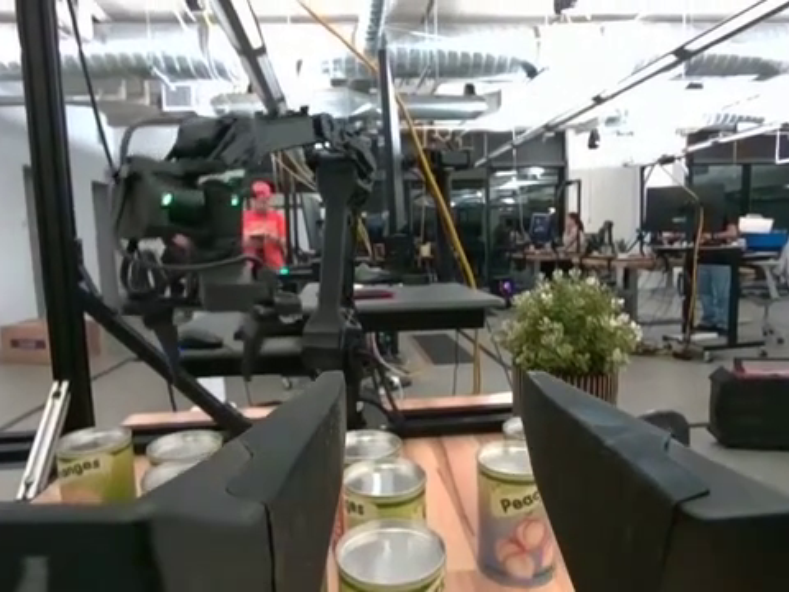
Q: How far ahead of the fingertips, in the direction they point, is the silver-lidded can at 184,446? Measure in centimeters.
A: 30.8 centimeters
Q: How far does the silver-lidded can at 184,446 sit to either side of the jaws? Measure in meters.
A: left: 0.198 meters
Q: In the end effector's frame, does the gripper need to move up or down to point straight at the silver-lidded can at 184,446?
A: down
